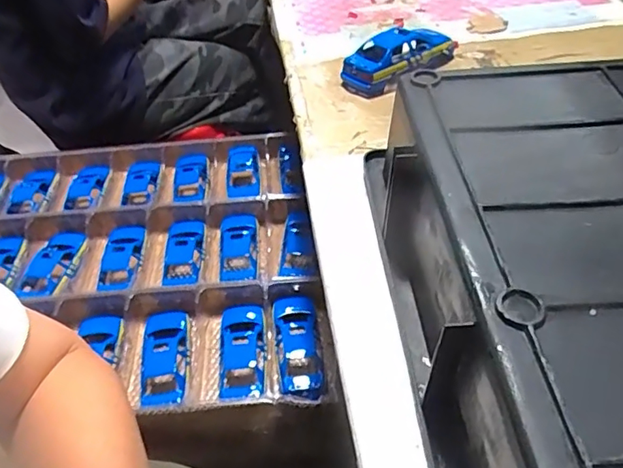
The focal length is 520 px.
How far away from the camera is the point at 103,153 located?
832 mm

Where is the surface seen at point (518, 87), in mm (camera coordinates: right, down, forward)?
(139, -99, 350)

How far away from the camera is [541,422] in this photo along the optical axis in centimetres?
18.7

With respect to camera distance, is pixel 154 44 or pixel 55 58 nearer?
pixel 55 58

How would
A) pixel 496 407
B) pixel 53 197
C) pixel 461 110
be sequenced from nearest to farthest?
pixel 496 407
pixel 461 110
pixel 53 197

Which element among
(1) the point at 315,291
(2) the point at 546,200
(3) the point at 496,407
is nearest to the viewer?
(3) the point at 496,407

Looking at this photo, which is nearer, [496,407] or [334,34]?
[496,407]

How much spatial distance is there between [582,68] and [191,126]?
803 millimetres

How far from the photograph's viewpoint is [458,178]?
11.18 inches

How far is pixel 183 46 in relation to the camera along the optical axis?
1019mm

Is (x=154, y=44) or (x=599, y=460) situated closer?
(x=599, y=460)

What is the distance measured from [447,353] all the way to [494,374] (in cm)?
3.4

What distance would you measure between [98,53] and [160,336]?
488 mm

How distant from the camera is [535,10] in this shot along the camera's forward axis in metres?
0.662

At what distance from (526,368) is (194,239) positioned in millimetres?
545

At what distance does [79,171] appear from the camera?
828mm

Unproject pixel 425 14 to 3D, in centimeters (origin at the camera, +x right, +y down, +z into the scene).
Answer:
(14.6, -28.2, 67.0)

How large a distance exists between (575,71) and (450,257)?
19.3cm

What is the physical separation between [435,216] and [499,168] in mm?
48

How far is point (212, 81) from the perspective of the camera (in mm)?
1030

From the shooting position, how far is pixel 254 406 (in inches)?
20.02

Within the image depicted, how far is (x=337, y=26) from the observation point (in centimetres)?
66.0

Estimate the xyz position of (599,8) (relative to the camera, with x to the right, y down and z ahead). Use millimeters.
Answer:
(354, -277, 642)
